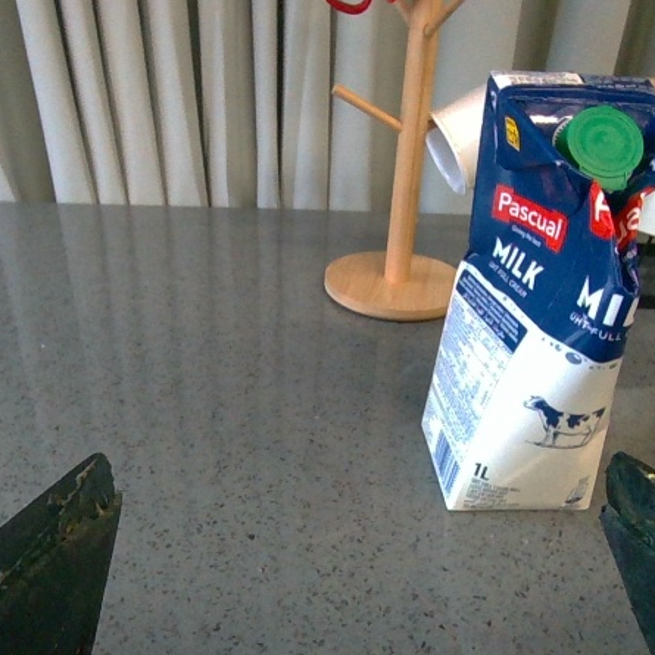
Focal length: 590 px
- Teleop check — nudging the hand 3 inches forward, would it still be short of the green cap?
= yes
- In the end effector frame, what up/down move lines me up with the green cap in inches? No need to be exact. Leave out the unit. Positive means down.
= -1
- to reach the green cap do the jaws go right?
= yes
